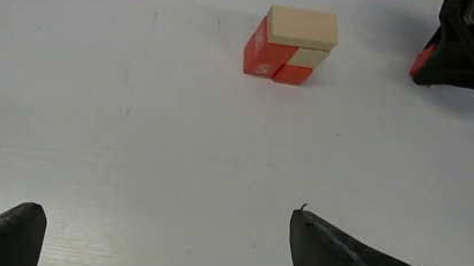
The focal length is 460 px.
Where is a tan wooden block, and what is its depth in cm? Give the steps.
Pixel: (310, 29)
Endpoints: (268, 23), (336, 33)
Span in pixels = sqrt((336 - 268)**2 + (33 - 23)**2) = 69 px
Real span ~ 6.0 cm
Distance = focal length * real span / span in pixels = 460 * 6.0 / 69 = 40.0 cm
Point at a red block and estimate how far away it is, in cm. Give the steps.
Pixel: (266, 57)
Endpoints: (250, 40), (279, 68)
Span in pixels = sqrt((279 - 250)**2 + (68 - 40)**2) = 40 px
Real span ~ 3.8 cm
Distance = focal length * real span / span in pixels = 460 * 3.8 / 40 = 43.7 cm
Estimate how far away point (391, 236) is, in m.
0.43
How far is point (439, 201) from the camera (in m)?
0.45
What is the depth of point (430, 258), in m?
0.43
